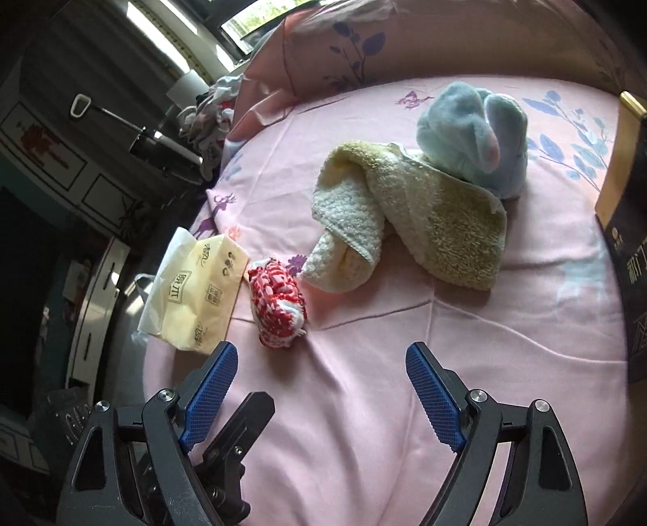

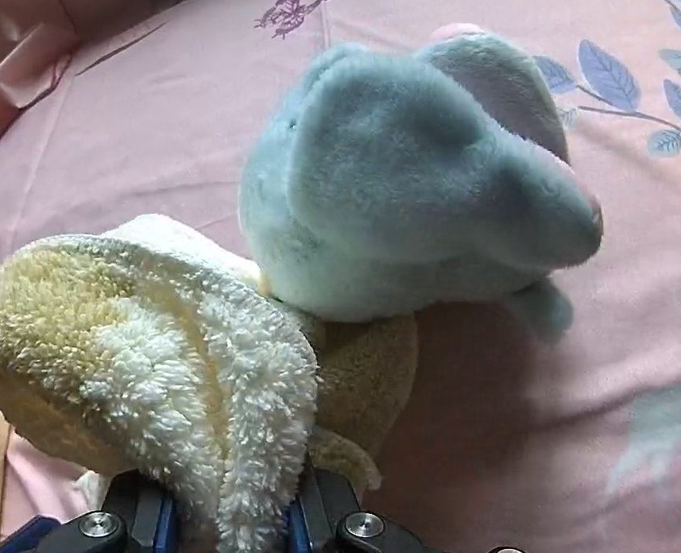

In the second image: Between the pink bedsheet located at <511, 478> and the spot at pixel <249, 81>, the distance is 25.2 cm.
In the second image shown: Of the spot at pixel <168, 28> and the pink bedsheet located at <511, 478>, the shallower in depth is the pink bedsheet located at <511, 478>.
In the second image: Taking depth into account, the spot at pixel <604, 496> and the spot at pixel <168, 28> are 41.8 cm apart.
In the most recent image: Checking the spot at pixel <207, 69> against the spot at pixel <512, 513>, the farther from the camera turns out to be the spot at pixel <207, 69>.
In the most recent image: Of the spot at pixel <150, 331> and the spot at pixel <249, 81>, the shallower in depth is the spot at pixel <150, 331>.
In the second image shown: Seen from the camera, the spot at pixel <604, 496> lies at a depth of 12.7 cm.
